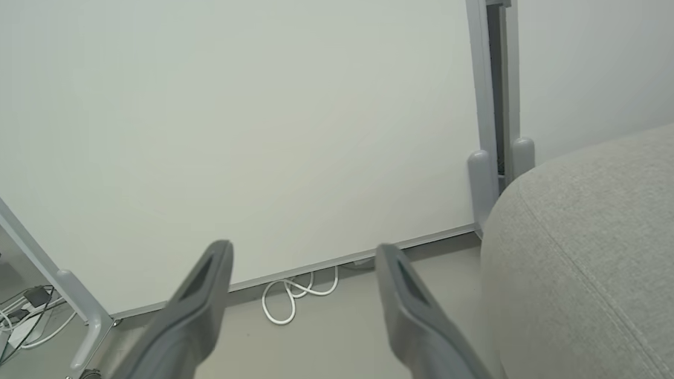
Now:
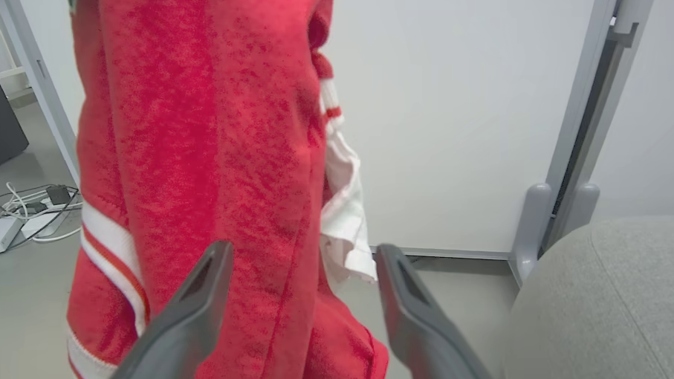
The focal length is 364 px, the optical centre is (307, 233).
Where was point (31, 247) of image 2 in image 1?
[22, 356]
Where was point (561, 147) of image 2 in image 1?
[482, 113]
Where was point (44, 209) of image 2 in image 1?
[26, 314]
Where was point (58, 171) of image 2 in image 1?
[31, 273]
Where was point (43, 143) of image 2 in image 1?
[12, 250]
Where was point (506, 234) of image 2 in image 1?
[464, 206]
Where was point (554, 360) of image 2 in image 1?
[518, 316]
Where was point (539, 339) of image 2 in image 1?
[503, 300]
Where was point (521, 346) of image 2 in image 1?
[493, 311]
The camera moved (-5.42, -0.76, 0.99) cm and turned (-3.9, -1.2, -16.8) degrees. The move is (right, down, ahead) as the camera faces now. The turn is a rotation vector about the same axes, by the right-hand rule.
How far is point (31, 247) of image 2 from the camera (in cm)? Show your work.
Match in image 1: (22, 356)
Lens distortion: too large to triangulate
Estimated depth ≈ 107.2 cm
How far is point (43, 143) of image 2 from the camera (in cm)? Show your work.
Match in image 1: (12, 250)
Lens distortion: too large to triangulate
Estimated depth ≈ 192.4 cm
